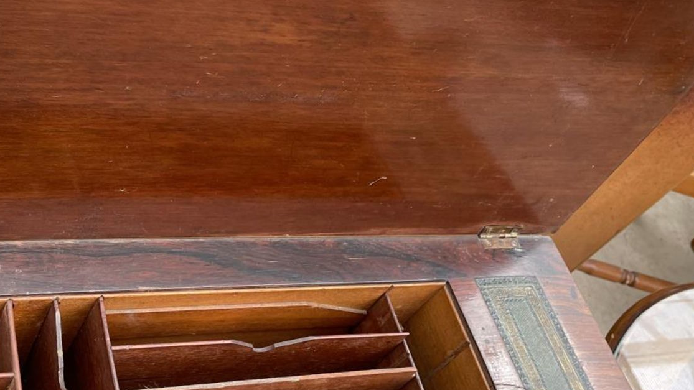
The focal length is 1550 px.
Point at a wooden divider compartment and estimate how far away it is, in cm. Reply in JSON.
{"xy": [175, 364], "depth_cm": 92.6}
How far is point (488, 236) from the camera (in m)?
1.017
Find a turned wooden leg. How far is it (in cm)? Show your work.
Pixel: (624, 276)
Edges: (580, 264), (670, 287)
Size in pixels = √((670 − 580)² + (287 − 264)²) = 93 px
Physical size ≈ 10.0 cm
Distance from the camera = focal length × physical size / size in pixels = 1550 × 10.0 / 93 = 166.7 cm
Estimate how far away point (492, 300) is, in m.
0.981
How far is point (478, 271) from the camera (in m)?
0.995
